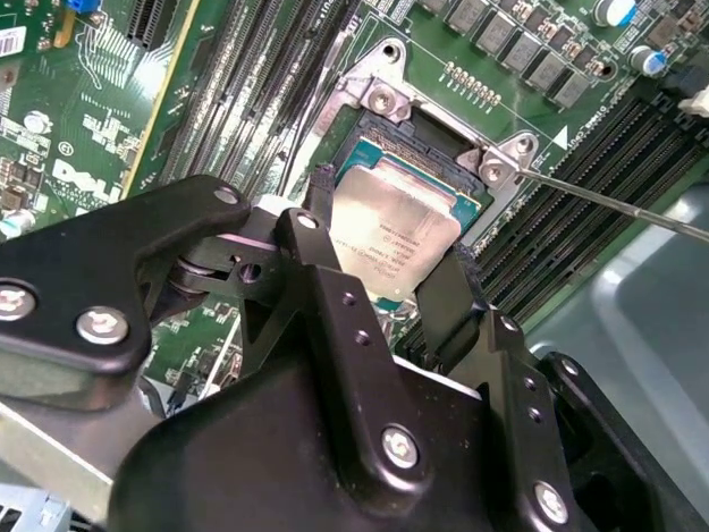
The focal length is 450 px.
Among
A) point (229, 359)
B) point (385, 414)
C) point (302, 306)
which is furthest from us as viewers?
point (229, 359)

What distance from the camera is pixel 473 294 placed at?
0.129m

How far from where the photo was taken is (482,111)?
15.0 centimetres

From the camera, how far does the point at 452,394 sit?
0.289 ft

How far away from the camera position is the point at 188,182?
0.102 m

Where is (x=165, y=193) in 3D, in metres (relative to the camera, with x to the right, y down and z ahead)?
(-0.040, -0.015, 0.094)

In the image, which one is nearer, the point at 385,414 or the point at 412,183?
the point at 385,414

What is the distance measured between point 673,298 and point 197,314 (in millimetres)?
188

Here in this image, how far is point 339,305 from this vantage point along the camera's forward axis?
82mm

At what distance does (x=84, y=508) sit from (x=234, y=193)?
70 millimetres

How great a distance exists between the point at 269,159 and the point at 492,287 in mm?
103

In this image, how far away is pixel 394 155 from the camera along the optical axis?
0.142 m

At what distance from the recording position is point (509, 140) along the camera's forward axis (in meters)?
0.154

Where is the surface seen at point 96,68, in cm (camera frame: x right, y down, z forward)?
(-8.4, -6.5, 14.4)

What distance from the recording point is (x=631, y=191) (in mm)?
161

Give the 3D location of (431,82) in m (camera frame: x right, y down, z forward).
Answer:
(0.025, -0.059, 0.145)

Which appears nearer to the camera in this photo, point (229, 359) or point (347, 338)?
point (347, 338)

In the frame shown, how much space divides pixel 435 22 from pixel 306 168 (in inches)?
2.46

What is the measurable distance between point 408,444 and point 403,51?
0.119m

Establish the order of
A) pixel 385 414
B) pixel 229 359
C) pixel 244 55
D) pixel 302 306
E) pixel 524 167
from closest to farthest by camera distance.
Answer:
pixel 385 414 → pixel 302 306 → pixel 244 55 → pixel 524 167 → pixel 229 359

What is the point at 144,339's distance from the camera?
0.206 feet

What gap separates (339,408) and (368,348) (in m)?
0.013

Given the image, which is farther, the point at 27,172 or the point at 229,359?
the point at 229,359
